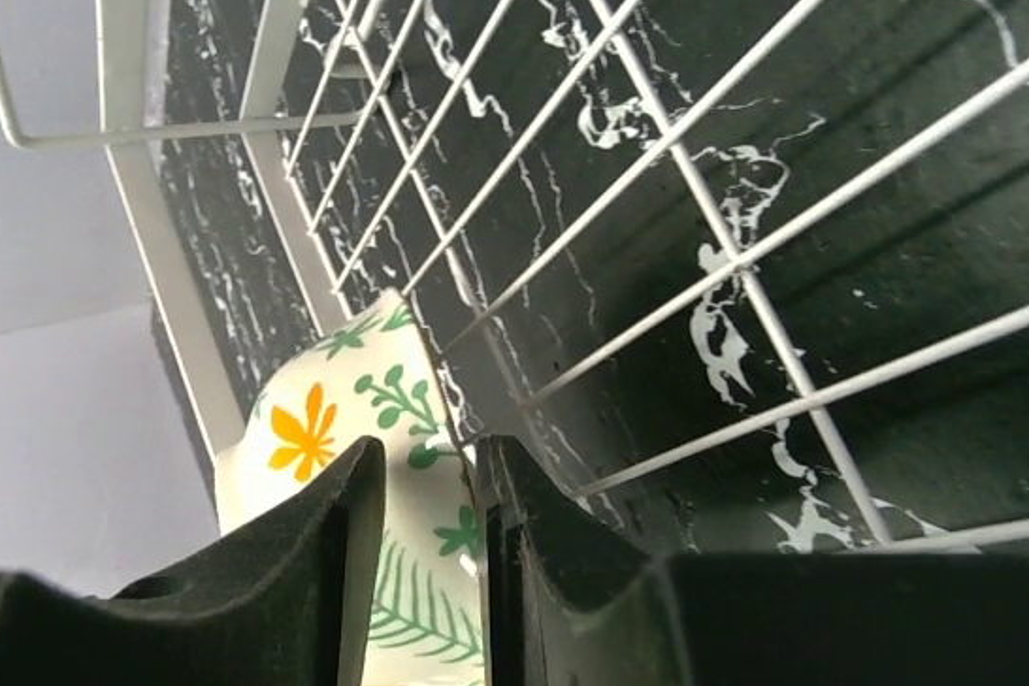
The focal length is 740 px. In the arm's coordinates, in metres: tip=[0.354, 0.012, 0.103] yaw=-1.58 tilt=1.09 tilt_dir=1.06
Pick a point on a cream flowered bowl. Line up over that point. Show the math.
Cream flowered bowl: at (362, 381)
Going straight down, the gripper lands at: (430, 448)
Error right in the picture ≈ -0.021 m
Error up in the picture ≈ 0.007 m
Picture right, in the arm's axes = (cos(yaw), sin(yaw)) = (cos(-1.58), sin(-1.58)) = (-0.009, -1.000)
Picture up, in the arm's axes = (-sin(yaw), cos(yaw)) = (1.000, -0.009)
Move = error right · picture right + error up · picture up = -0.021 · (-0.009, -1.000) + 0.007 · (1.000, -0.009) = (0.007, 0.021) m
New position = tip + move = (0.354, 0.012) + (0.007, 0.021) = (0.361, 0.033) m
Distance to move = √(0.007² + 0.021²) = 0.022 m
Lined up before the move (within 0.02 m)? 0.022 ≥ 0.02, so no
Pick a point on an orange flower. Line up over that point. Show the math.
Orange flower: at (308, 443)
Going straight down, the gripper lands at: (430, 448)
Error right in the picture ≈ -0.023 m
Error up in the picture ≈ -0.005 m
Picture right, in the arm's axes = (cos(yaw), sin(yaw)) = (cos(-1.58), sin(-1.58)) = (-0.009, -1.000)
Picture up, in the arm's axes = (-sin(yaw), cos(yaw)) = (1.000, -0.009)
Move = error right · picture right + error up · picture up = -0.023 · (-0.009, -1.000) + (-0.005) · (1.000, -0.009) = (-0.005, 0.023) m
New position = tip + move = (0.354, 0.012) + (-0.005, 0.023) = (0.349, 0.035) m
Distance to move = √((-0.005)² + 0.023²) = 0.024 m
Lined up before the move (within 0.02 m)? 0.024 ≥ 0.02, so no
